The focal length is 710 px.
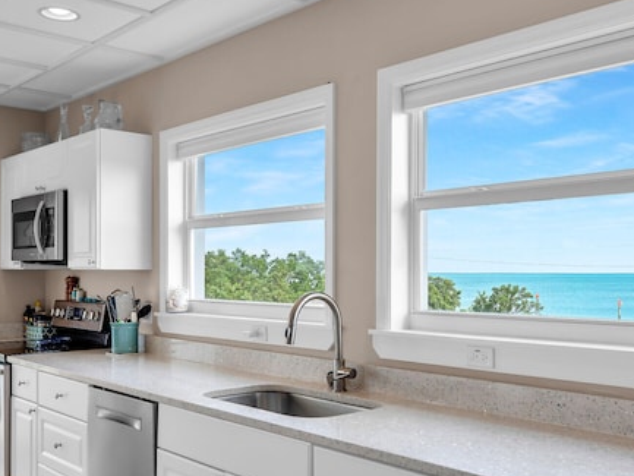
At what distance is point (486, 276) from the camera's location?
2.54m

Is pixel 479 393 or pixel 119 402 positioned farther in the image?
pixel 119 402

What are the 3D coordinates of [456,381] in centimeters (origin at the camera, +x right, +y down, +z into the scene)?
(48, 49, 242)

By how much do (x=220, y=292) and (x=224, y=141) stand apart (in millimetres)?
798

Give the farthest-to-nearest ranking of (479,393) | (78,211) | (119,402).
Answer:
(78,211)
(119,402)
(479,393)

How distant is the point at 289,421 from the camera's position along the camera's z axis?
7.31 feet

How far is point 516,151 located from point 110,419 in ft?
6.44

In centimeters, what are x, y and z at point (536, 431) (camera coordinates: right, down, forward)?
(64, 57, 204)

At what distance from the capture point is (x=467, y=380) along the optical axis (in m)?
2.38

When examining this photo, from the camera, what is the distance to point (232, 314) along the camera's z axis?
3643 millimetres

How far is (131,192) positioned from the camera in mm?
4021

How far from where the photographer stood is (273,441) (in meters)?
2.21

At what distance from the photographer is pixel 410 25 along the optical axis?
2.67 m

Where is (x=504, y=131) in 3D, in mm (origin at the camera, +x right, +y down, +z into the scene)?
(664, -378, 2514)

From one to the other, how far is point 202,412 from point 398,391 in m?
0.71

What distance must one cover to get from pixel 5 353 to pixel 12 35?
1665 millimetres

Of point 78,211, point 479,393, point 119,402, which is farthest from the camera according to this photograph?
point 78,211

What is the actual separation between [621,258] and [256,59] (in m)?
1.95

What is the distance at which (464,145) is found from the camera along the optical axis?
2633 mm

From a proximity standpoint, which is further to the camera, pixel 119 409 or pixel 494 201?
pixel 119 409

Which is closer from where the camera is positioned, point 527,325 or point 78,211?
point 527,325

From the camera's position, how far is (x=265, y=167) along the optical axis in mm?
3569

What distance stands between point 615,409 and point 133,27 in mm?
2670
